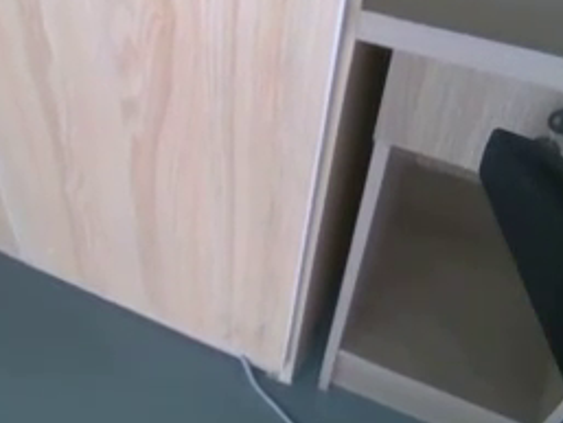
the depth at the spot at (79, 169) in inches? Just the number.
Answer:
30.2
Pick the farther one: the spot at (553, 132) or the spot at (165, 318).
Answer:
spot at (165, 318)
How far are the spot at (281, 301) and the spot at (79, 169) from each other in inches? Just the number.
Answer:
10.6
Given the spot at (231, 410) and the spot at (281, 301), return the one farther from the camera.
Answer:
spot at (231, 410)
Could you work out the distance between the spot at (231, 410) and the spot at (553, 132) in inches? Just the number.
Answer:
23.0
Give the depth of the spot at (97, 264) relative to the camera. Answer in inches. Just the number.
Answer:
35.4
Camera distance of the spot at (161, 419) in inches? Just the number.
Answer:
37.3
